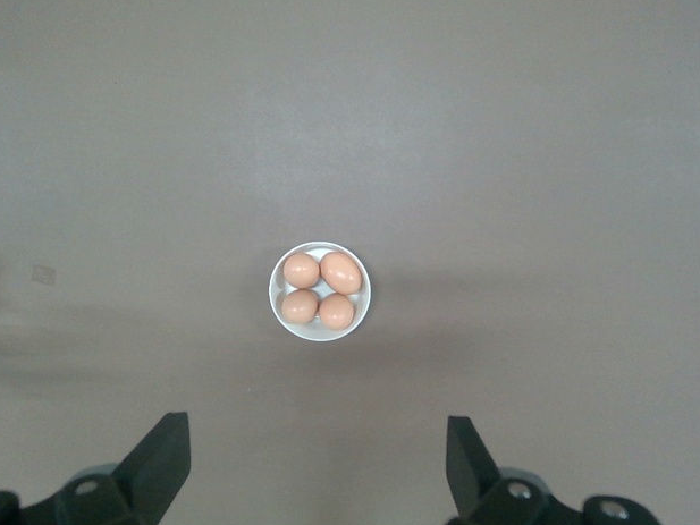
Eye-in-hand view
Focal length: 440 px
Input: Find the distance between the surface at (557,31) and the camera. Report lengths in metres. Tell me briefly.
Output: That's 0.515 m.
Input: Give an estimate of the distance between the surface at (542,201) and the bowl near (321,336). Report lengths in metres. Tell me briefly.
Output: 0.319 m
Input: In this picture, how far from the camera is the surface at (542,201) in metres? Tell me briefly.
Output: It's about 0.542 m away.
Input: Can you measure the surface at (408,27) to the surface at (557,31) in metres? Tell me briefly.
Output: I'd say 0.175 m.
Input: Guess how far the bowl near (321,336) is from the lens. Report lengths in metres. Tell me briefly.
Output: The depth is 0.525 m.
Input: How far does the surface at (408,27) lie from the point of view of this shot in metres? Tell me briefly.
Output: I'd estimate 0.517 m.
